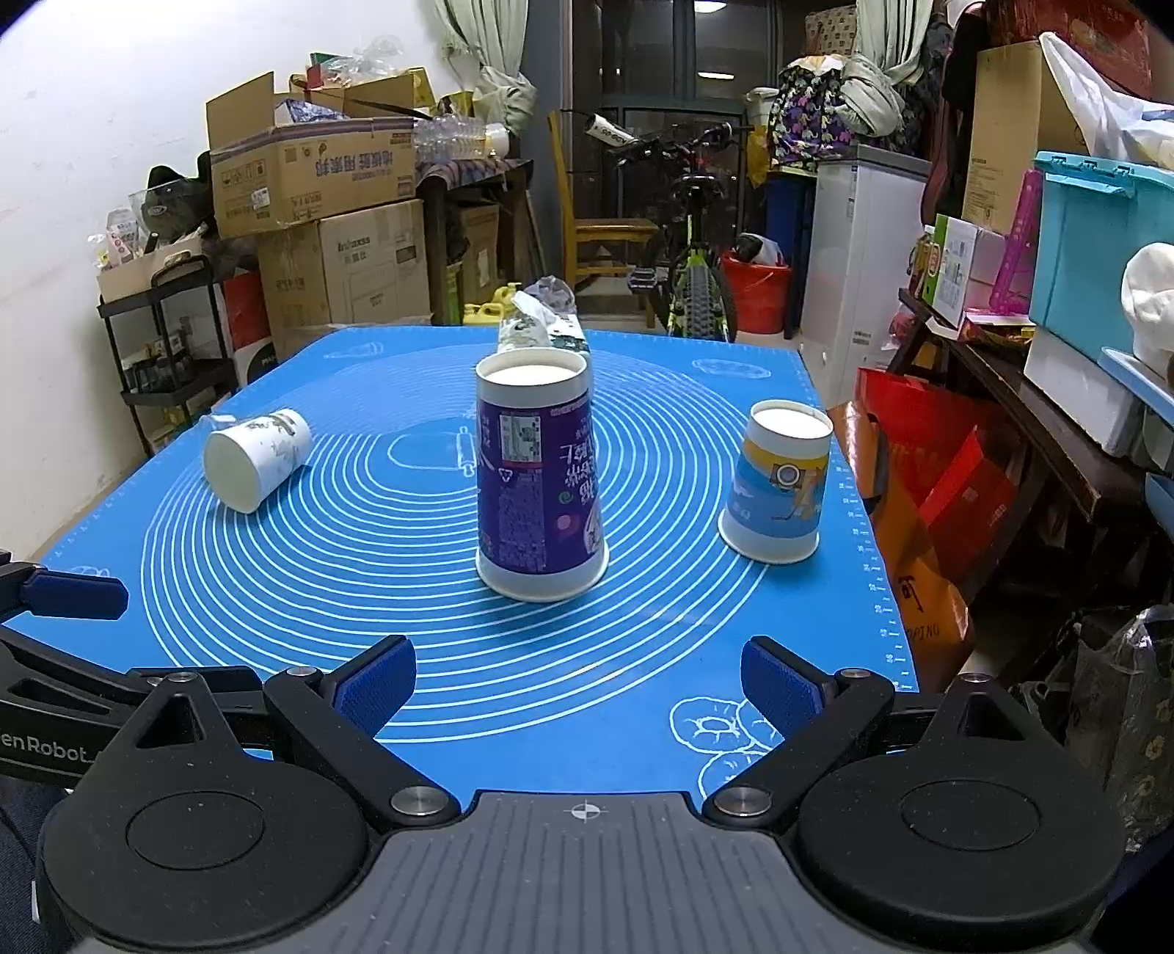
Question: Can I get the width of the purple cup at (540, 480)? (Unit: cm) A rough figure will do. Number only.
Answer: 6

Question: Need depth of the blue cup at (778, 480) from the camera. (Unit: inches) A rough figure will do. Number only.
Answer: 12

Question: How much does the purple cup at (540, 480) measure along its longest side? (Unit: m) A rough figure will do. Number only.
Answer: 0.14

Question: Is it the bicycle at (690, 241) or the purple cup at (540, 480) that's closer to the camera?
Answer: purple cup

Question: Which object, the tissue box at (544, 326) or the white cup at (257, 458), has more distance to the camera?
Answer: tissue box

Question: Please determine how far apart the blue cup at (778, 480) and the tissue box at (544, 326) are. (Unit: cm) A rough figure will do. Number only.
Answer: 30

